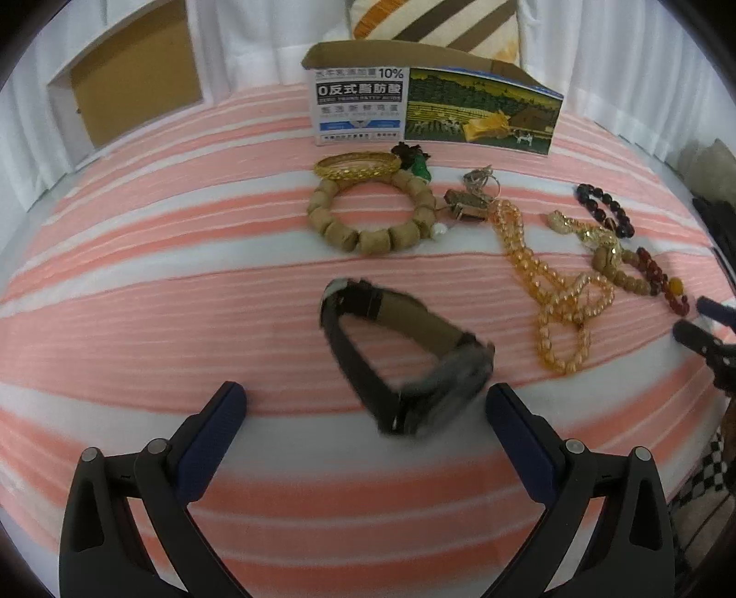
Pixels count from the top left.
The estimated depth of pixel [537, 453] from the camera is 6.3 centimeters.
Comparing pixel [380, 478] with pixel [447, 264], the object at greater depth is pixel [447, 264].
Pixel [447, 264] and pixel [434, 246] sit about 1.5 centimeters from each other.
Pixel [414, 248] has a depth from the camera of 16.0 centimeters.
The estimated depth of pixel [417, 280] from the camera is 14.7 centimeters.
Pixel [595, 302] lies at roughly 13.9 centimeters from the camera.
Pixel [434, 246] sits 16.2 centimeters from the camera.
